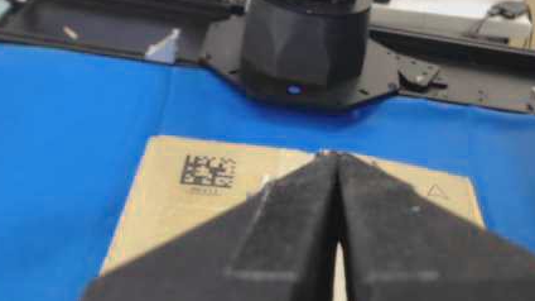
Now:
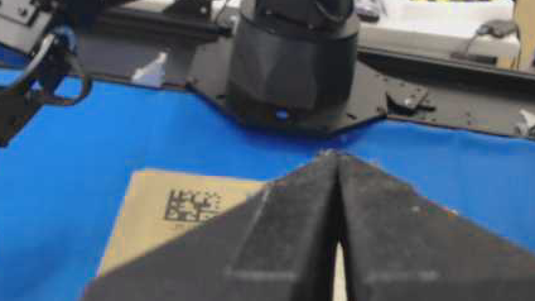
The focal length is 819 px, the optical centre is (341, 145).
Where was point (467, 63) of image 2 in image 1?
[478, 42]
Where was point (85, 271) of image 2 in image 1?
[100, 240]
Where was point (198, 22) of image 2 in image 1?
[210, 0]
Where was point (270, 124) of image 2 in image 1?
[283, 99]
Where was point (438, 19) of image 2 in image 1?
[449, 0]
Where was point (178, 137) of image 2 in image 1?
[191, 112]
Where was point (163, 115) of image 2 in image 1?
[176, 91]
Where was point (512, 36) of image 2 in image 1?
[524, 17]
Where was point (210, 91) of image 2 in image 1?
[223, 67]
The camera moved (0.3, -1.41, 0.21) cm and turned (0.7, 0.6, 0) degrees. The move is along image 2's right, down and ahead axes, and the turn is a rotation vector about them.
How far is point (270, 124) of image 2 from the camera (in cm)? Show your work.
In image 1: (283, 99)
Lens distortion: small
With the camera's turn undone = (283, 99) rotated by (-0.7, -0.6, 0) degrees = (274, 109)
Disparity in y = 109 - 124 = -15 px
Pixels from centre = 109 - 145 = -36 px
Depth = (focal length * move down - pixels from centre * move ahead) / disparity = (819 * (-1.41) - (-36) * 0.21) / (-15) = (-1154.79 - (-7.56)) / (-15) = -1147.23 / (-15) = 76.5 cm
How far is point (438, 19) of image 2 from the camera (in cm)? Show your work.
In image 1: (449, 0)
Lens distortion: small
With the camera's turn undone = (449, 0) rotated by (-0.7, -0.6, 0) degrees = (440, 10)
Disparity in y = 10 - 19 = -9 px, too small to triangulate
Depth by eye: about 126.1 cm
